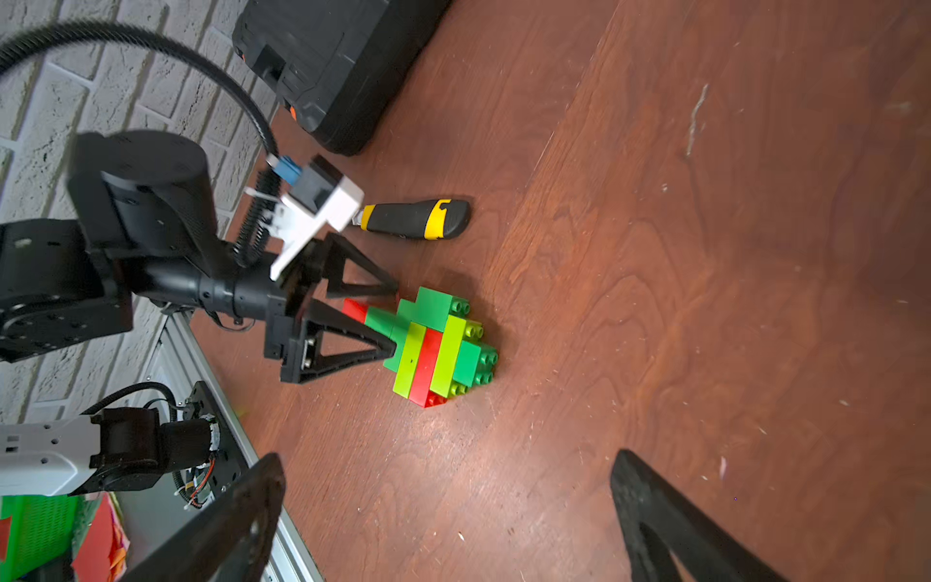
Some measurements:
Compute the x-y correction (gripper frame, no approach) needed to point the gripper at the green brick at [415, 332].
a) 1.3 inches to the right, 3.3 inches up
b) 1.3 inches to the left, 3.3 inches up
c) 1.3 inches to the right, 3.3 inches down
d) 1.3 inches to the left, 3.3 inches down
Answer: d) 1.3 inches to the left, 3.3 inches down
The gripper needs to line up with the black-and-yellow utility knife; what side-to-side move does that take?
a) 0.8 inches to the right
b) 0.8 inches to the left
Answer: b) 0.8 inches to the left
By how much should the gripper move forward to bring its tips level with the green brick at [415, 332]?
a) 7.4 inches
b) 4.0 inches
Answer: a) 7.4 inches
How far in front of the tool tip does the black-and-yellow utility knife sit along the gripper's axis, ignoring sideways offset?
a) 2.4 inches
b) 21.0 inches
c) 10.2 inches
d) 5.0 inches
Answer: c) 10.2 inches
